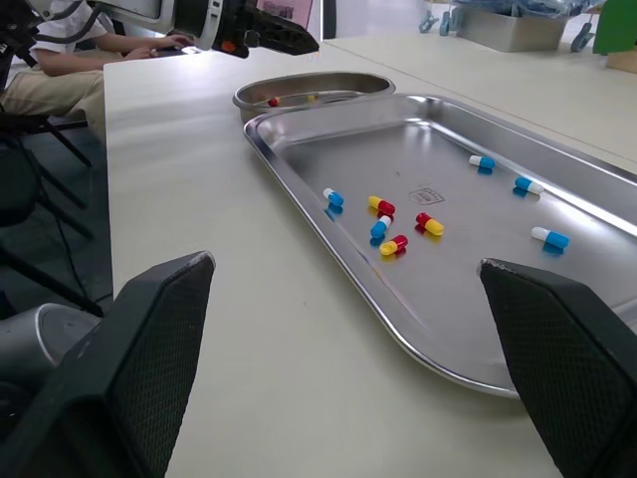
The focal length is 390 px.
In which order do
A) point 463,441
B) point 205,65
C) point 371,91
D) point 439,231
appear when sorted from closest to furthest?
point 463,441, point 439,231, point 371,91, point 205,65

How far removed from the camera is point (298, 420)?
14.4cm

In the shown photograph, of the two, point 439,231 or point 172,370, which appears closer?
point 172,370

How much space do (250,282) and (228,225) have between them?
5.9 cm

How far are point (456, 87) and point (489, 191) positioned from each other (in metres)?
0.27

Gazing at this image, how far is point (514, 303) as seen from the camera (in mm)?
86

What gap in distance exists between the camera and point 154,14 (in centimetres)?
34.2

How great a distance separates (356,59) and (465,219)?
1.531 ft

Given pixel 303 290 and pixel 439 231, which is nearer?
pixel 303 290

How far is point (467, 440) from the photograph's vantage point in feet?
0.44

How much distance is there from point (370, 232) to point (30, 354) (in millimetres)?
298

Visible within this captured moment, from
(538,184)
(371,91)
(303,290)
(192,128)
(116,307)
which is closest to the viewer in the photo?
(116,307)

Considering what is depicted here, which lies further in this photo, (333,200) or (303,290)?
(333,200)

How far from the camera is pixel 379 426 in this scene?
141 millimetres

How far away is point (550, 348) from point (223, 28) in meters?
0.40

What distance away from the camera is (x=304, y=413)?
0.15 m

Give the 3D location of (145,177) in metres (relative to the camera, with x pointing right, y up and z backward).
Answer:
(-0.140, 0.053, -0.314)

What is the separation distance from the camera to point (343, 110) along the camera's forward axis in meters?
0.36

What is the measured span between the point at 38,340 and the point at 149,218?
167 mm

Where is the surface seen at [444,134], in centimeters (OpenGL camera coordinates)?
(11.8, 10.0, -35.9)

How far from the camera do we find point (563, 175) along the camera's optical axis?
0.27m

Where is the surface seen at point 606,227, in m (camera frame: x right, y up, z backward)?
(0.181, 0.009, -0.239)

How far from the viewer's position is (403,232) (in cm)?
24.0
